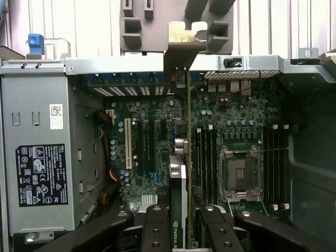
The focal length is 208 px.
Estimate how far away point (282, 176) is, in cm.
37.6
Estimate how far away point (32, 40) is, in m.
0.210
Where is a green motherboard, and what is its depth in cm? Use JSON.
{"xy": [237, 121], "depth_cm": 36.3}
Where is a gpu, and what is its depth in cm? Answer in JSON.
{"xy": [177, 178], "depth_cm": 13.1}
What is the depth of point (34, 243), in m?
0.215
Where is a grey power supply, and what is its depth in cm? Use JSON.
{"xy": [39, 158], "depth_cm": 21.1}
